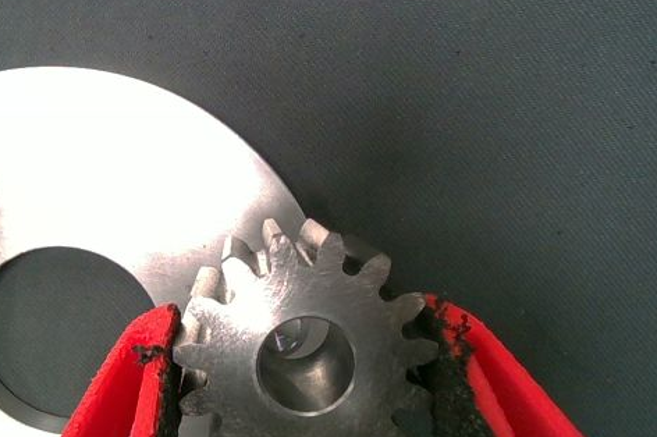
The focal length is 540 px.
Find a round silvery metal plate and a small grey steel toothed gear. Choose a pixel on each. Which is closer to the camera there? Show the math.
Round silvery metal plate: pixel (98, 163), depth ≈ 12.9 cm
Small grey steel toothed gear: pixel (323, 386), depth ≈ 8.6 cm
Comparison: 8.6 < 12.9
Closer to the camera: small grey steel toothed gear
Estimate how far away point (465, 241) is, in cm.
14.0
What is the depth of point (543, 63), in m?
0.135
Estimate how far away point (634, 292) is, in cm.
14.4
